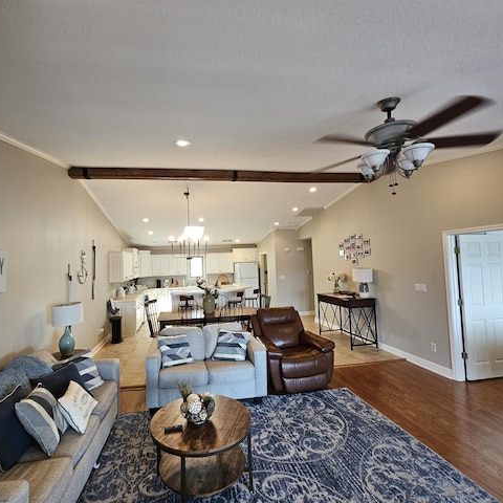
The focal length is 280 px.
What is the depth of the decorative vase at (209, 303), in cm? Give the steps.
Opposite edges: (209, 293), (209, 314)
Actual size ≈ 34.9 cm
Apparent size = 314 - 293 = 21 px
Depth = focal length * actual size / apparent size = 280 * 34.9 / 21 = 465.3 cm
